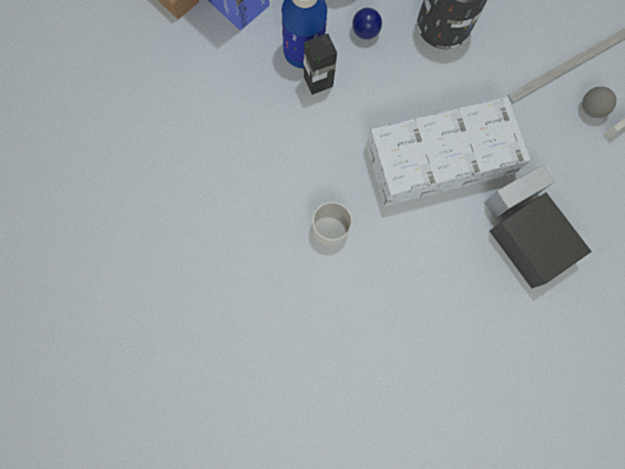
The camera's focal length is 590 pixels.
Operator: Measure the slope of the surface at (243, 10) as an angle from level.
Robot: 90 degrees
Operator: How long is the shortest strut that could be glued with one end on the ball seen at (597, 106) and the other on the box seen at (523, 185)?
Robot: 11.3 cm
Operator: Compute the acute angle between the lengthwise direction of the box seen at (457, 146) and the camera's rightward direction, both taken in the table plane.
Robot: 15 degrees
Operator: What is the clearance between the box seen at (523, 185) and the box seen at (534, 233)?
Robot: 0.4 cm
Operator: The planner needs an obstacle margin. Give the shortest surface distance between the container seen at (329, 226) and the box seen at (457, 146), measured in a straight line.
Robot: 5.0 cm
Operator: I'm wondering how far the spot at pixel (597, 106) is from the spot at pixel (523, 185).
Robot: 15.4 cm
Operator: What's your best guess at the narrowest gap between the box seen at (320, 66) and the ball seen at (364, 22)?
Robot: 5.8 cm
